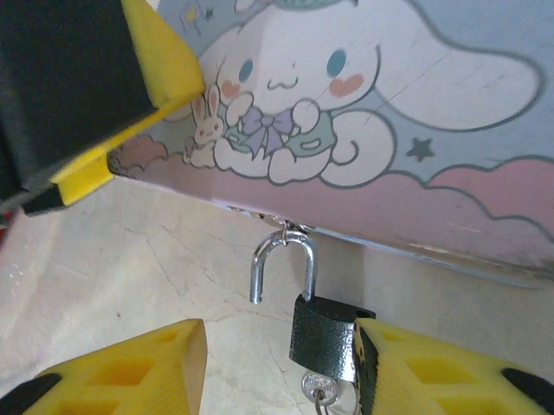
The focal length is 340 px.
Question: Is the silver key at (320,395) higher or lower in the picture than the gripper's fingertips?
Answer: Lower.

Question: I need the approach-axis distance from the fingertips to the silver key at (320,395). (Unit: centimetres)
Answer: 2.8 centimetres.

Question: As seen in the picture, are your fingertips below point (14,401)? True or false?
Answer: False.

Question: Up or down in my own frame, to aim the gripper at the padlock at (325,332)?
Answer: Down.

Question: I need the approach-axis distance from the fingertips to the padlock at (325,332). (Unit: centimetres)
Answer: 2.8 centimetres.

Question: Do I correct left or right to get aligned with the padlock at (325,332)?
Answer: Right.

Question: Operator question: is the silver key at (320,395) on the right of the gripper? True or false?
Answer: True.

